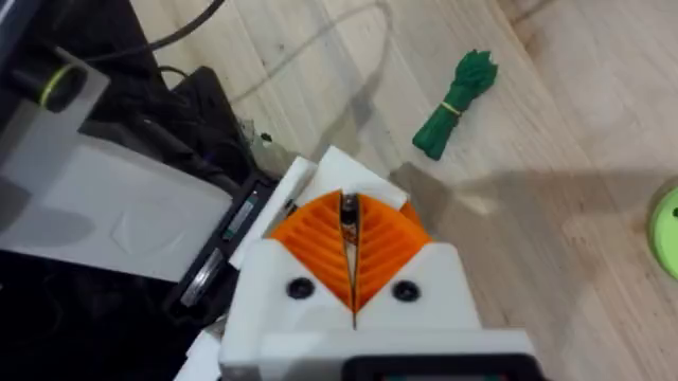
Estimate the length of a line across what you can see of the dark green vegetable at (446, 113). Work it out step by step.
Real size ~ 9.7 cm
Endpoints: (421, 149), (490, 53)
Size in the image = sqrt((490 - 421)**2 + (149 - 53)**2) = 118 px
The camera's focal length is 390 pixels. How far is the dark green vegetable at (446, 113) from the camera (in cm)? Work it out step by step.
Distance from the camera = focal length * real size / size in the image = 390 * 9.7 / 118 = 32.1 cm
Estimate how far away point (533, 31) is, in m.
0.332
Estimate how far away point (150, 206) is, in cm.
18.3
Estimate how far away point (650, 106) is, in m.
0.303
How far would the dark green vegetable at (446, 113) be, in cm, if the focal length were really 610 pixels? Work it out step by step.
Distance from the camera = focal length * real size / size in the image = 610 * 9.7 / 118 = 50.1 cm
